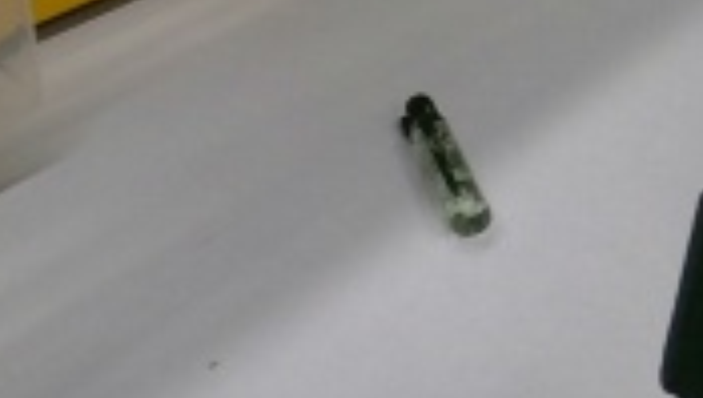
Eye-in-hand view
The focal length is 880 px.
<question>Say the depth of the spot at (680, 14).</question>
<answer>approximately 31.8 centimeters</answer>
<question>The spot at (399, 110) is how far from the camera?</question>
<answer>approximately 26.1 centimeters</answer>
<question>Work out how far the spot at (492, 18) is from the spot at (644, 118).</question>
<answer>approximately 6.7 centimeters</answer>
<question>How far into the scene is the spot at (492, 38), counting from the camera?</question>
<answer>approximately 29.8 centimeters</answer>
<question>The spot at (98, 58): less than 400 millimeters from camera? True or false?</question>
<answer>true</answer>
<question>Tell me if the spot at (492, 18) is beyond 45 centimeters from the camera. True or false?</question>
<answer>false</answer>
